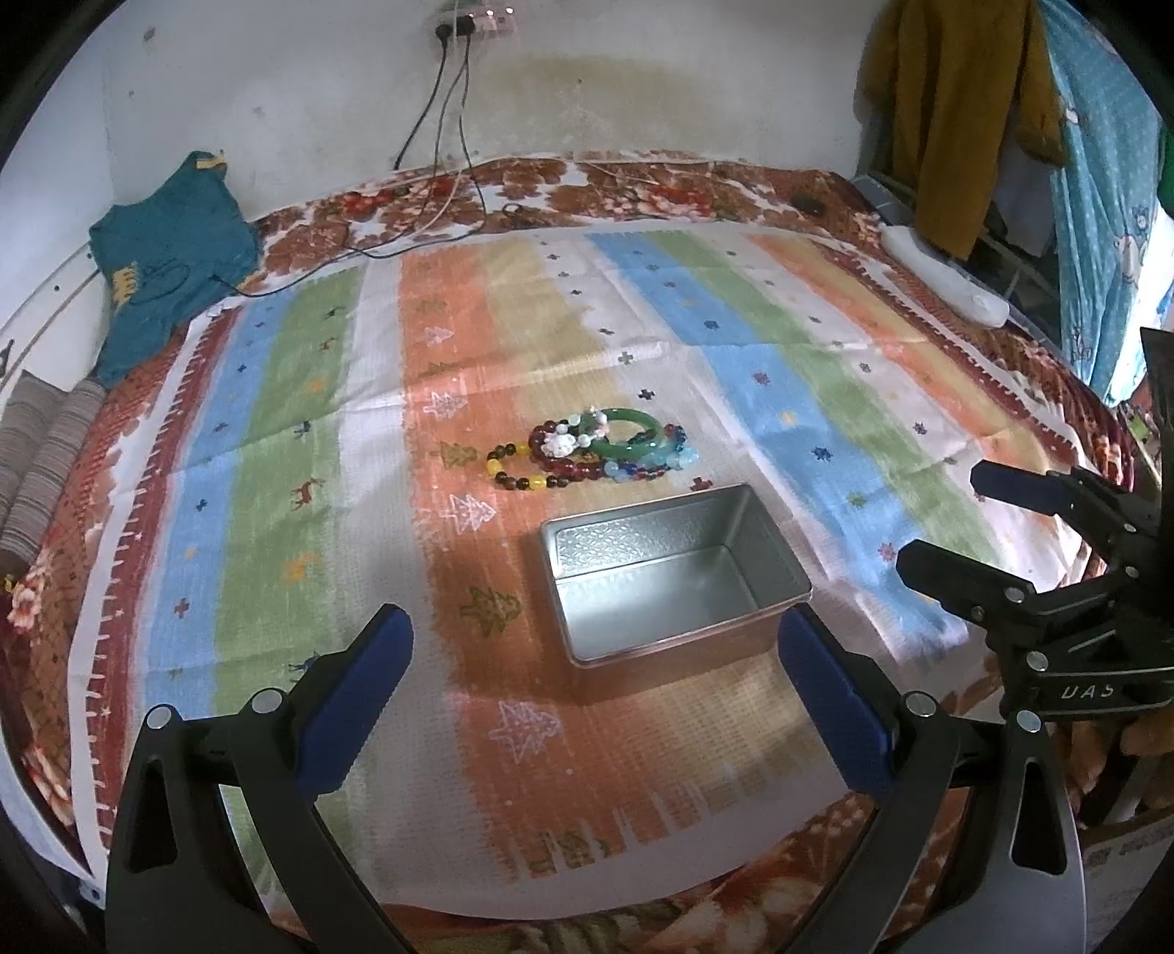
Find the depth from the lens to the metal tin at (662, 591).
Approx. 30.0cm

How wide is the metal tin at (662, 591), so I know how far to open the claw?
Approx. 10.8cm

